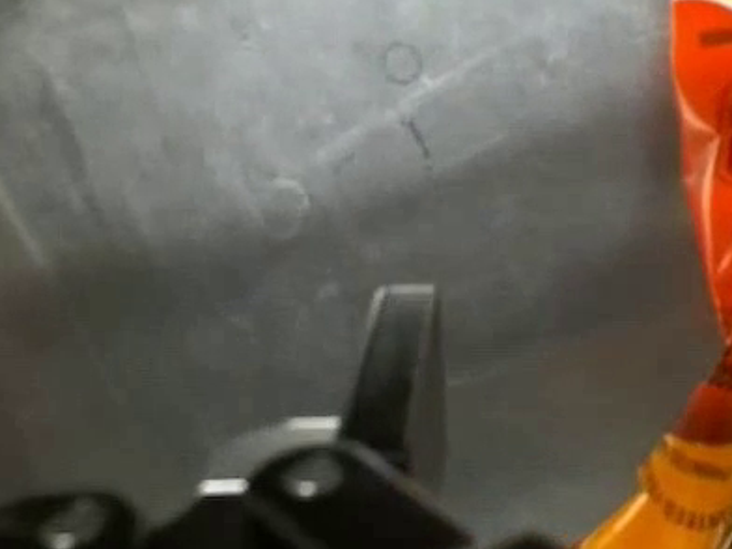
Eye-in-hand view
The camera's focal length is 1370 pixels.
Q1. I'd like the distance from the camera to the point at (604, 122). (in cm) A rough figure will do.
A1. 23 cm.

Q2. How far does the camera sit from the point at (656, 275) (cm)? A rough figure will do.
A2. 24 cm.

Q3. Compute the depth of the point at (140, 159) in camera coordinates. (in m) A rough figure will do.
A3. 0.24 m.

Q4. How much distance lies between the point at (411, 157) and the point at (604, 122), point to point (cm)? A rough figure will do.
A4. 3 cm.

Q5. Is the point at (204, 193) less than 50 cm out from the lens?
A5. Yes.

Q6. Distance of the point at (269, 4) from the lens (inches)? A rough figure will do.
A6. 9 in.

